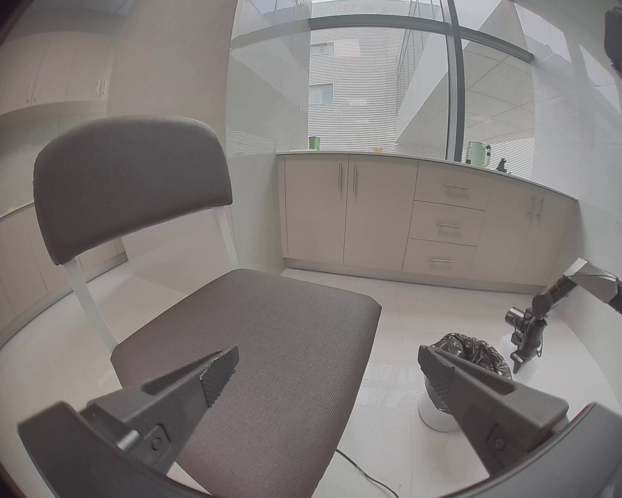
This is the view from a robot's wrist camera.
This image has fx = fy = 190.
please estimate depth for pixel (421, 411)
17.8 inches.

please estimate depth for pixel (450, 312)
35.3 inches.

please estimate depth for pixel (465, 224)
35.6 inches.

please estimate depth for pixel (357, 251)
46.0 inches.

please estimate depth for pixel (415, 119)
48.0 inches.

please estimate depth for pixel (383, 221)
41.4 inches.

